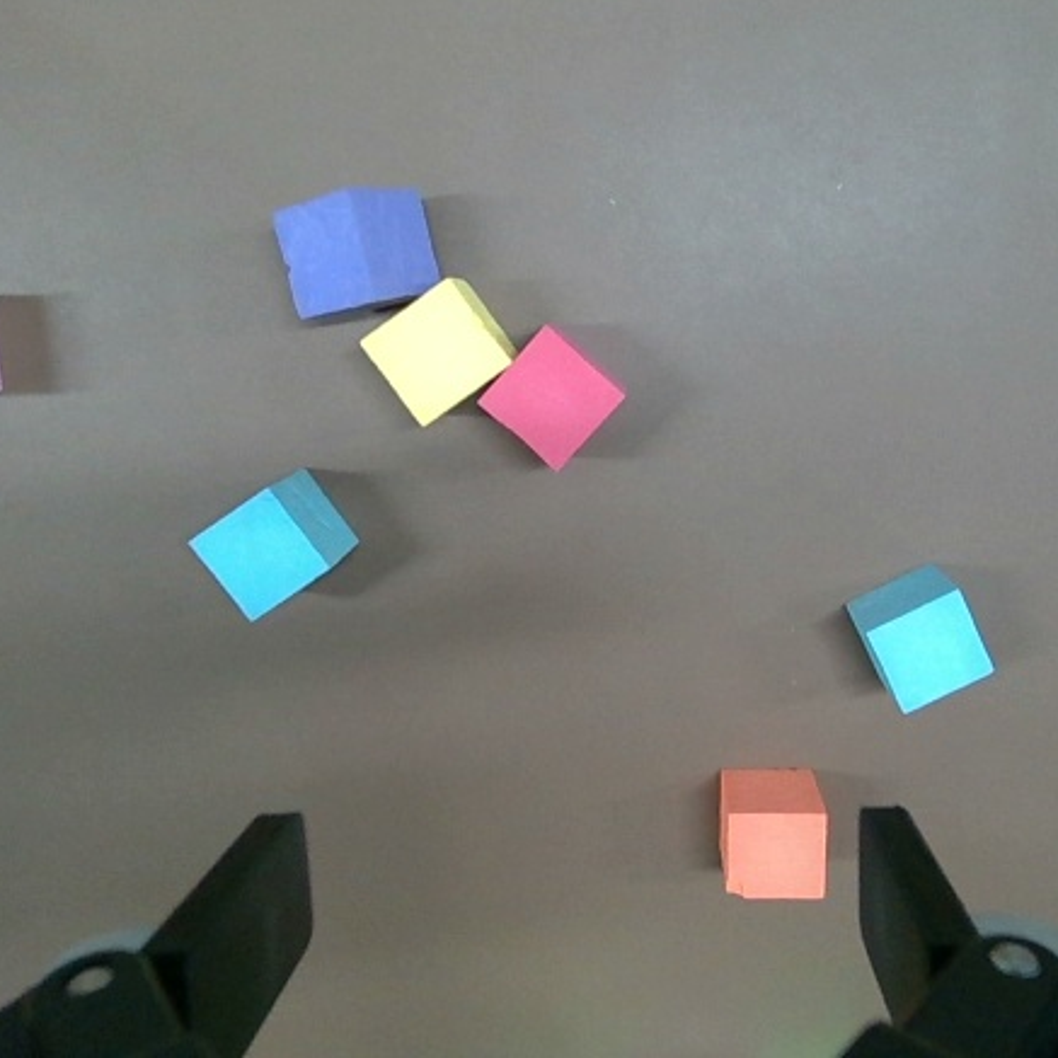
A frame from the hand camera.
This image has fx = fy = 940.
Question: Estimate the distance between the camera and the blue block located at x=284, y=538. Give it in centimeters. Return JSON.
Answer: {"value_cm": 53}

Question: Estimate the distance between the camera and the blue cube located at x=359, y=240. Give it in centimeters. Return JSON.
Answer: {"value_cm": 50}

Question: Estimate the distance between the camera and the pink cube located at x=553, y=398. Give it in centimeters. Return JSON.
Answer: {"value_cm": 53}

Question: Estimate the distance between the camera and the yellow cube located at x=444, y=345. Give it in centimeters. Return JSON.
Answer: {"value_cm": 52}

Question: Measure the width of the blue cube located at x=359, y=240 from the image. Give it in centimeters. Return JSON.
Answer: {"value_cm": 8}

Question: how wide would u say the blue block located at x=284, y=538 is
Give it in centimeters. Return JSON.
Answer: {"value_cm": 7}

